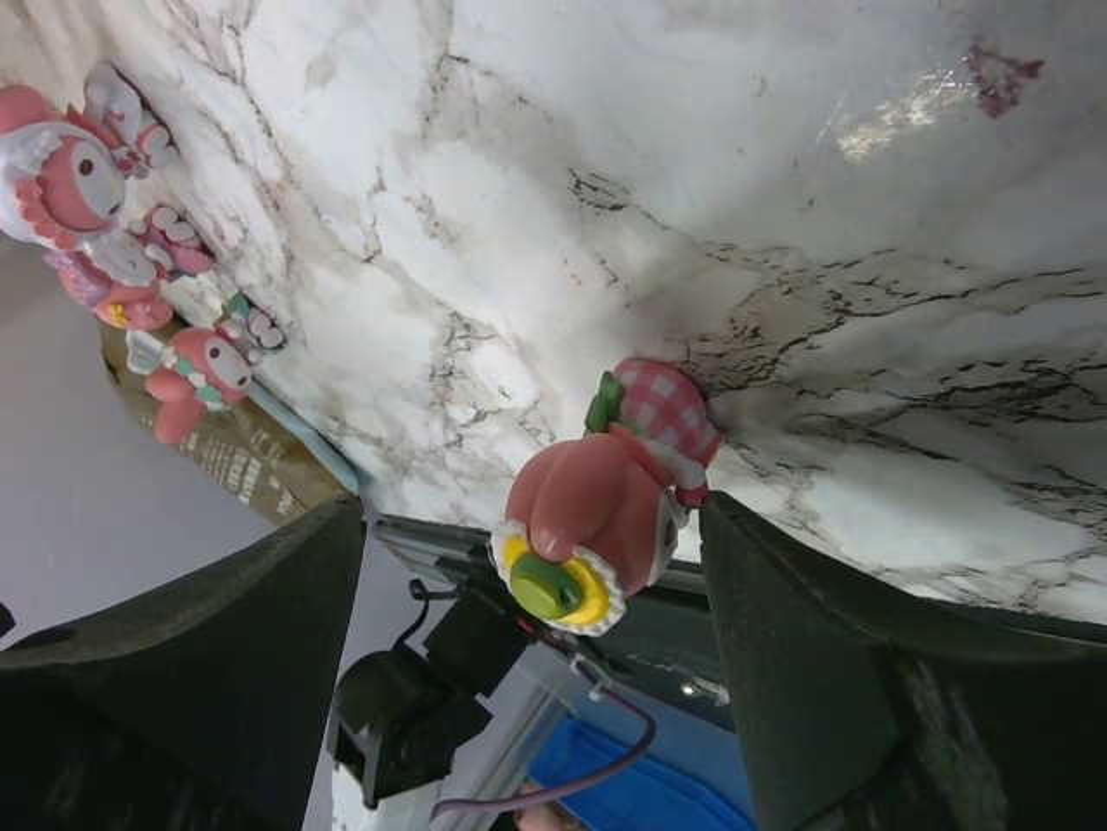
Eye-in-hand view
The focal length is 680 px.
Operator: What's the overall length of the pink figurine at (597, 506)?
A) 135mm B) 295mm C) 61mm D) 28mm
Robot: C) 61mm
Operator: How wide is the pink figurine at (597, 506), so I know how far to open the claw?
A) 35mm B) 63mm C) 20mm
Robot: A) 35mm
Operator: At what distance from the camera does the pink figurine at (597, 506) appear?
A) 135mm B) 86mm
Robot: A) 135mm
